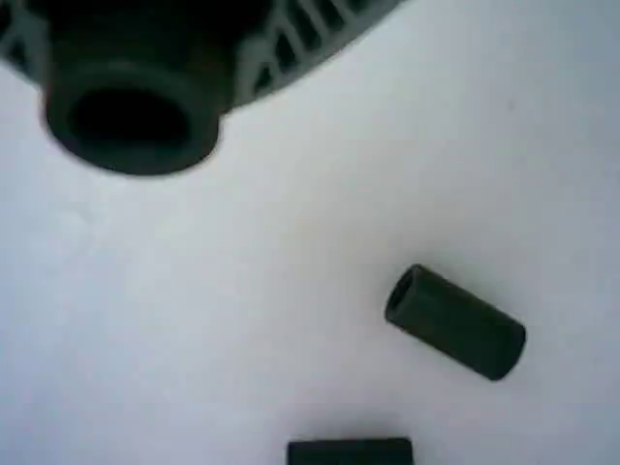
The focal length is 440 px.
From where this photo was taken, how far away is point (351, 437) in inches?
Roughly 9.8 inches from the viewpoint.

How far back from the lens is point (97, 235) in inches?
The camera is 10.5 inches from point (97, 235).

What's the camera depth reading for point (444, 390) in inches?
It's roughly 10.4 inches from the lens.

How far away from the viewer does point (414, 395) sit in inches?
That's 10.2 inches.

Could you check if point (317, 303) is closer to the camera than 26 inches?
yes

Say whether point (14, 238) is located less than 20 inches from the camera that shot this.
yes

